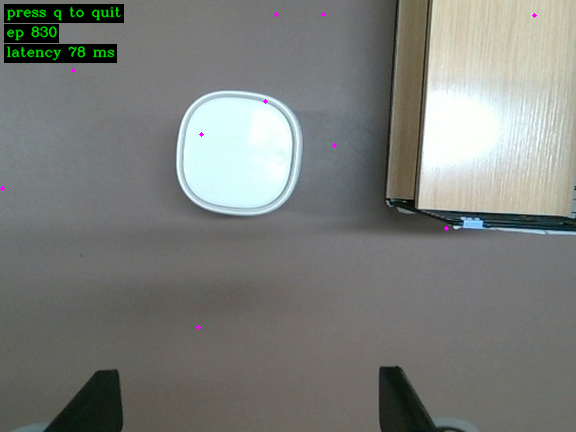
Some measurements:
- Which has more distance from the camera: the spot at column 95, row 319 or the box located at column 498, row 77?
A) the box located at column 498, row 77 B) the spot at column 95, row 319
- B
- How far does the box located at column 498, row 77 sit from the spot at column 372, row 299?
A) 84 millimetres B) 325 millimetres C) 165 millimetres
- B
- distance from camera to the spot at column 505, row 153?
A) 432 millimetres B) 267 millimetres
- A
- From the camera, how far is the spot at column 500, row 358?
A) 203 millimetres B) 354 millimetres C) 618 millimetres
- C
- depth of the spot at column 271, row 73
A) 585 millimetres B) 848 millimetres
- A
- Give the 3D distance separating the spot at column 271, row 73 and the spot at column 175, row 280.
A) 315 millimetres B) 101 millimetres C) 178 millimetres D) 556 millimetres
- A
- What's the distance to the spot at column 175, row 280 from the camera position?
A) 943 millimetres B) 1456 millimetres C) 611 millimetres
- C
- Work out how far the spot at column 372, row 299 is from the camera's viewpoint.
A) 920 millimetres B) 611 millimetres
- B
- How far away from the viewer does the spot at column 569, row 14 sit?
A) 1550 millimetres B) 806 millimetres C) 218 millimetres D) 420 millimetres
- D
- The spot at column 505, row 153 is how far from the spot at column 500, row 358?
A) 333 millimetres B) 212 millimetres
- A
